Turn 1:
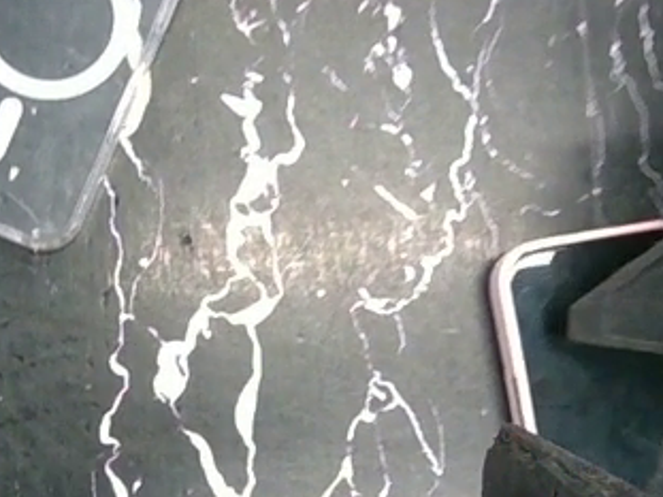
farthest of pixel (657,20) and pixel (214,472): Pixel (657,20)
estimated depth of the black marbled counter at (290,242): 32.0 centimetres
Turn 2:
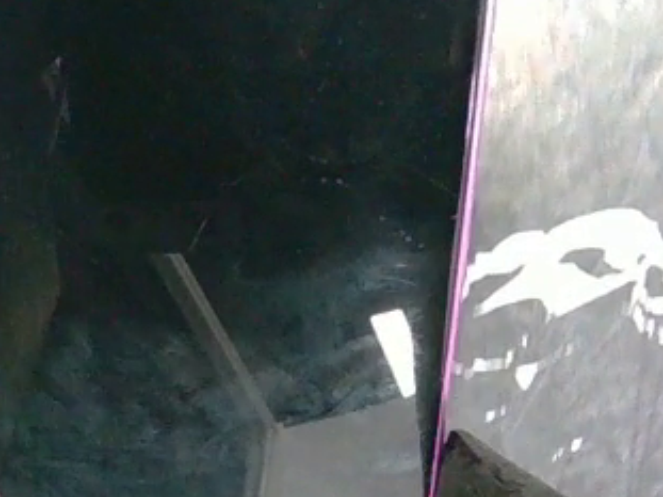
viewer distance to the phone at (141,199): 11.2 centimetres
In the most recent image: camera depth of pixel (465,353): 14.8 centimetres
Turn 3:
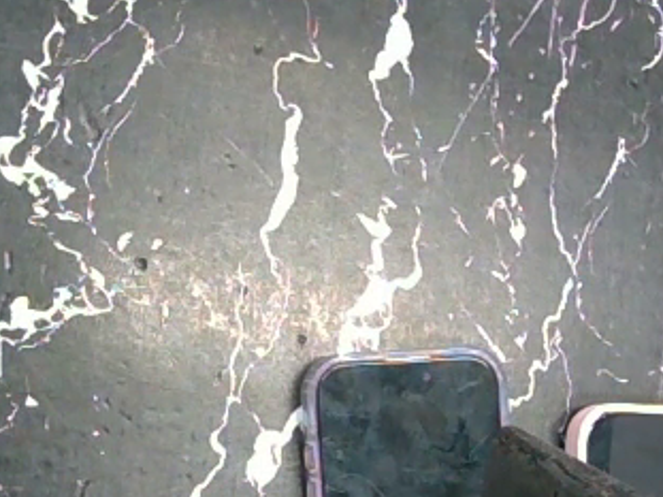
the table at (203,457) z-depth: 31.9 centimetres
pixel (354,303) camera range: 34.4 centimetres
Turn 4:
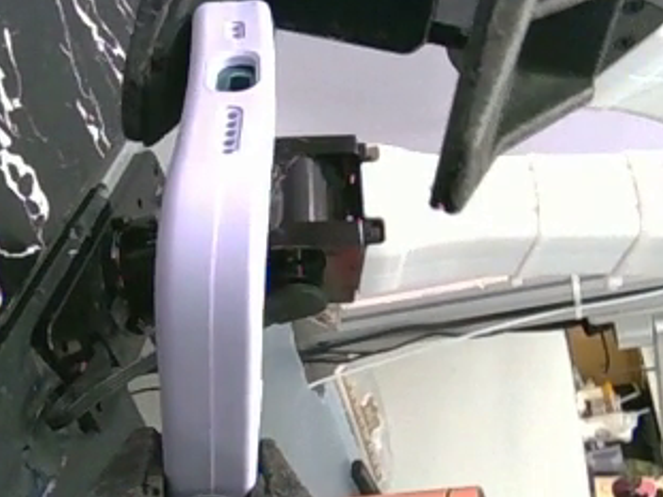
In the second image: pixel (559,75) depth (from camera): 12.1 centimetres
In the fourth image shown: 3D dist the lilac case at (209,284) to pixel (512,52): 7.0 centimetres
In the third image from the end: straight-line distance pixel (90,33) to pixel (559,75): 5.8 centimetres
